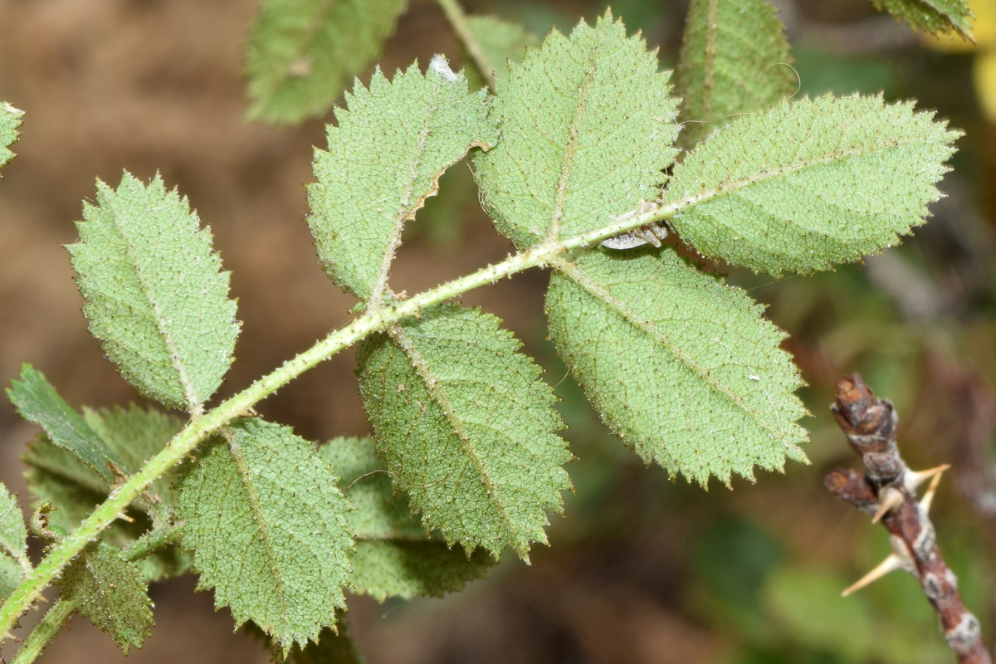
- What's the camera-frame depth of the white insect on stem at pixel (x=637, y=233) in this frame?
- 3.6 inches.
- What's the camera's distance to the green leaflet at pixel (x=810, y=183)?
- 3.5 inches.
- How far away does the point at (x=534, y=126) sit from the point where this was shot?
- 3.6 inches.
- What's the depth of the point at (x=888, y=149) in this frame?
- 3.5 inches.
